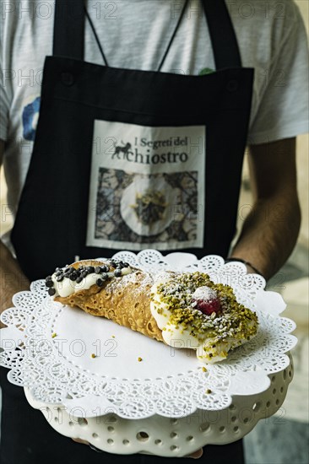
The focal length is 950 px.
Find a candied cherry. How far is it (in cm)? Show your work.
Position in the image: (207, 300)
Opposite edges: (197, 288), (216, 312)
Size in pixels = √((216 − 197)² + (312 − 288)²) = 31 px
Actual size ≈ 2.9 cm
Depth = focal length × actual size / size in pixels = 950 × 2.9 / 31 = 88.9 cm
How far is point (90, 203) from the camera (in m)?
1.119
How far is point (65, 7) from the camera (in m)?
1.094
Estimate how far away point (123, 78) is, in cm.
109.8
